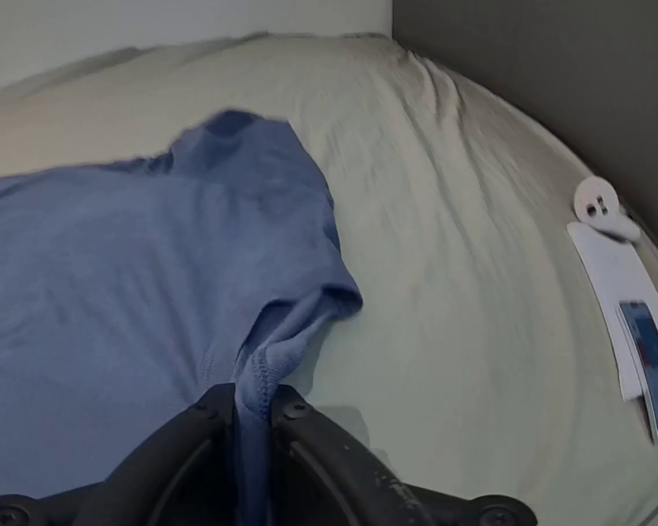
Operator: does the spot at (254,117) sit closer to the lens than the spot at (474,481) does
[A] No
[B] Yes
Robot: [A]
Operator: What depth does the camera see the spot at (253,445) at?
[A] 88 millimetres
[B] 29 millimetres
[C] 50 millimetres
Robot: [A]
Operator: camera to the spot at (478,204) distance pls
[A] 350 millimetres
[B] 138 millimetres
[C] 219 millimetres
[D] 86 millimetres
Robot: [A]
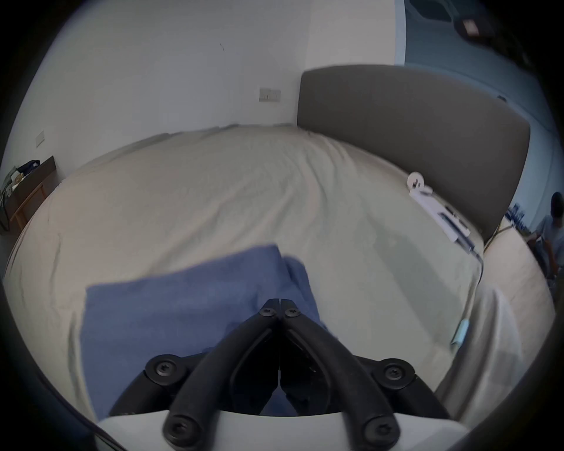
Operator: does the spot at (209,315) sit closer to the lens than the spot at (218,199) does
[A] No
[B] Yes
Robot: [B]
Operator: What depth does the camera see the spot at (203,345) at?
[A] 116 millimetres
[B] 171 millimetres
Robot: [A]
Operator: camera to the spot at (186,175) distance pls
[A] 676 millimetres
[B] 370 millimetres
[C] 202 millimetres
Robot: [B]
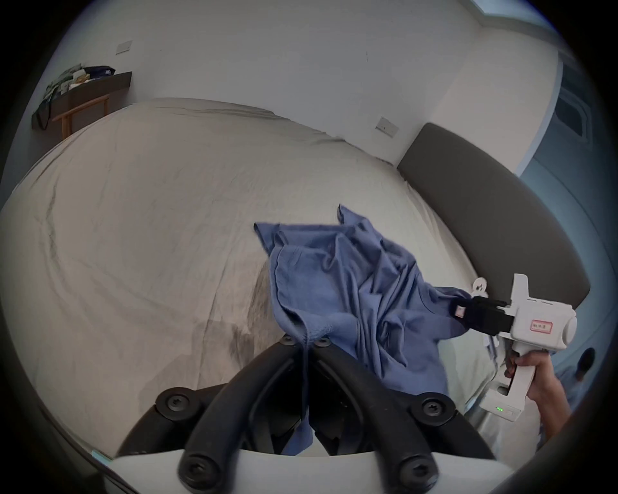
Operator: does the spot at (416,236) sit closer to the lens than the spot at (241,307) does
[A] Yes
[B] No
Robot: [B]
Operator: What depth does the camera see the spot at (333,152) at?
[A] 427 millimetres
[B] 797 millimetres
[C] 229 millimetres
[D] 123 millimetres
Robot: [B]
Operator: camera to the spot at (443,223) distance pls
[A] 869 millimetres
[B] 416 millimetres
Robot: [A]
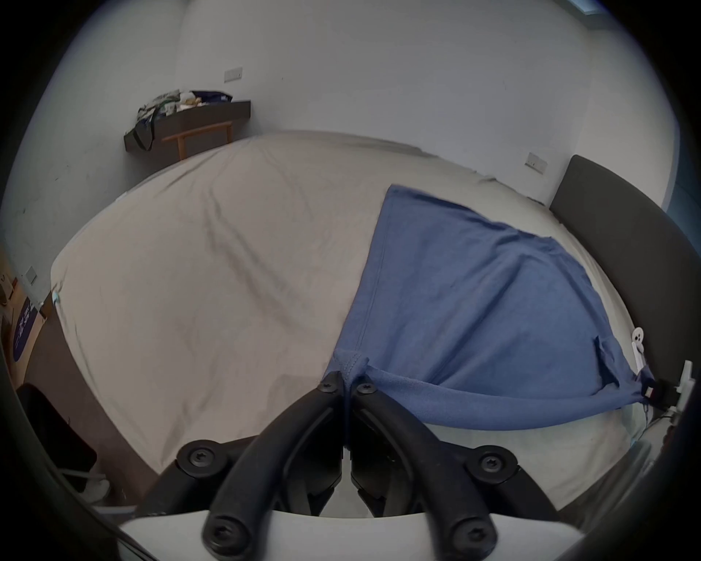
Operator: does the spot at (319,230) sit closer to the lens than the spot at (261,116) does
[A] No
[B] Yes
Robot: [B]
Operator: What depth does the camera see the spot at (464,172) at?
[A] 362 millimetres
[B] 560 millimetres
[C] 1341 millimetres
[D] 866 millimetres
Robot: [D]
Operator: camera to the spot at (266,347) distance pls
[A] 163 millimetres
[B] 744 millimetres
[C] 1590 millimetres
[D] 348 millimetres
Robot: [A]
